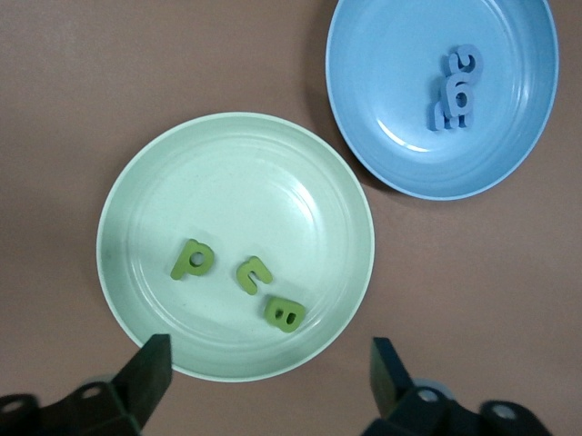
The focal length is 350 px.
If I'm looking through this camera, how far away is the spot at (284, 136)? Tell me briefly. Roughly 25.7 cm from the viewpoint.
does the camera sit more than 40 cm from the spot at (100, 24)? No
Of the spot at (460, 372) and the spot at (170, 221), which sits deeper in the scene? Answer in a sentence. The spot at (460, 372) is farther.
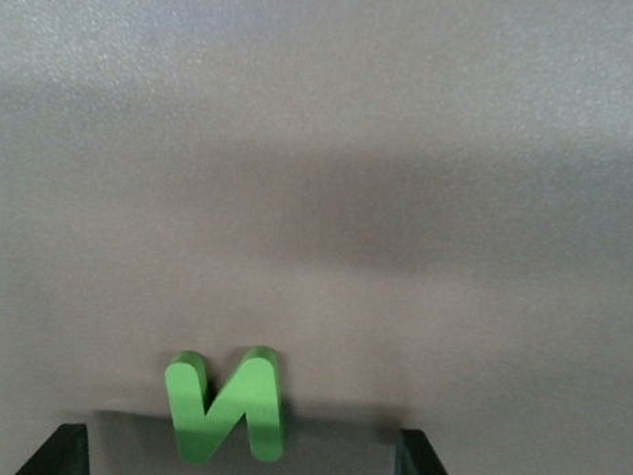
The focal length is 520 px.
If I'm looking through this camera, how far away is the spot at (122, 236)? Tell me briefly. Roughly 13.5 cm from the viewpoint.
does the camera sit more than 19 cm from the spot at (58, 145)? No
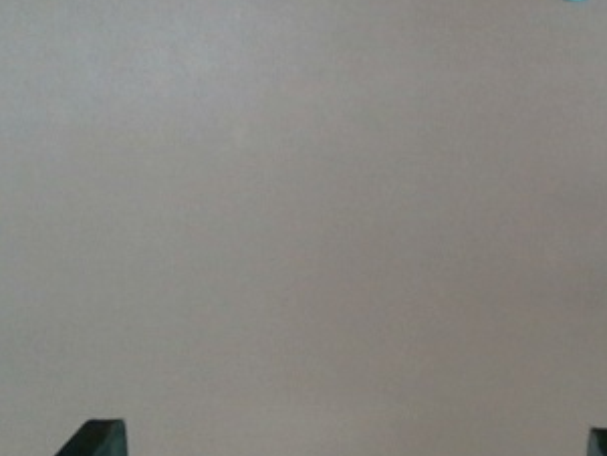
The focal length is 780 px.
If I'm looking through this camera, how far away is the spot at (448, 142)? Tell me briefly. Roughly 62.5 cm from the viewpoint.
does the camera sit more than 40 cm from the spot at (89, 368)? Yes
